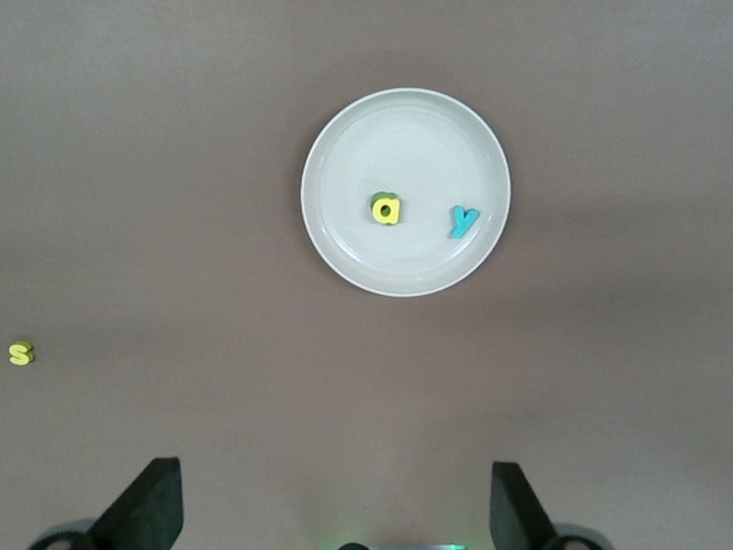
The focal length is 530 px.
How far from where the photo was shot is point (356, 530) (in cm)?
65.6

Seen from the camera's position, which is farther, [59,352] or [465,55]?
[59,352]

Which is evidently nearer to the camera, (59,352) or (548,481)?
(59,352)

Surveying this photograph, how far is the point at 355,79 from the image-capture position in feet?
1.599

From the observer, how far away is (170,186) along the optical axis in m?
0.518

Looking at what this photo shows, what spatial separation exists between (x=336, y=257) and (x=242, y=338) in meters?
0.143

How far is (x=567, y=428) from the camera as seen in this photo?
608 millimetres

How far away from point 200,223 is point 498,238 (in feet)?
0.987

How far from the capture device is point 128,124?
50.0 cm

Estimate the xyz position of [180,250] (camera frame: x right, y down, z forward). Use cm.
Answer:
(-19.0, -2.5, 54.0)

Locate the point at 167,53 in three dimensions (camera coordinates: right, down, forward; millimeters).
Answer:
(-180, -201, 480)

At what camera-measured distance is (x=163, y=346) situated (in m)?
0.575

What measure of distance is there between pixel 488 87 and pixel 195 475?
544 millimetres

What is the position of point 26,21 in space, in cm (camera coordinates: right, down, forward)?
(-30.2, -22.6, 47.2)

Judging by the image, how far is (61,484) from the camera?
0.633 m

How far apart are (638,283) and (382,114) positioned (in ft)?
1.055

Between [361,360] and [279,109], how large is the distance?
0.900 feet

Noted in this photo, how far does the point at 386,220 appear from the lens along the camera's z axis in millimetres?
508

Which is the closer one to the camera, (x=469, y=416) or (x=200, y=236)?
(x=200, y=236)

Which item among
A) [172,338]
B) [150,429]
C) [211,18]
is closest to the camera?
[211,18]

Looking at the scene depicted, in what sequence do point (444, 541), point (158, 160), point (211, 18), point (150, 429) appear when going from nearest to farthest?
point (211, 18), point (158, 160), point (150, 429), point (444, 541)

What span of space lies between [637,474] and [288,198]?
1.732 feet

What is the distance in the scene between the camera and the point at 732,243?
537 mm
